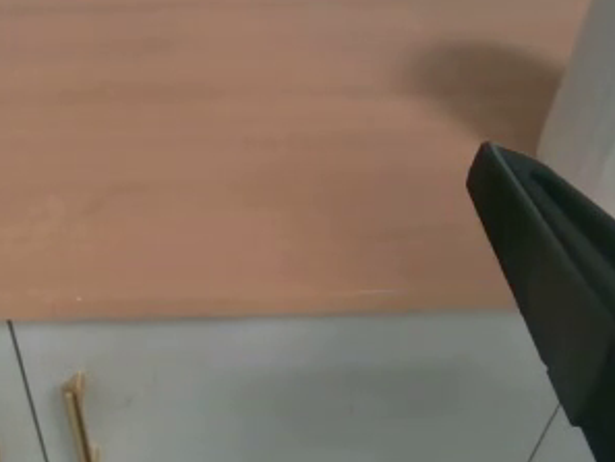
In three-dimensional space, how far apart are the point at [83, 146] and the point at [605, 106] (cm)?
About 36.7 centimeters

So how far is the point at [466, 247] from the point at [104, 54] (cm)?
About 40.3 centimeters

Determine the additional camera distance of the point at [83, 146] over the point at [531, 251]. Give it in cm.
About 38.9 centimeters

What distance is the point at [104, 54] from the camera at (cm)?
About 65.0 centimeters

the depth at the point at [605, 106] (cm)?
About 46.0 centimeters

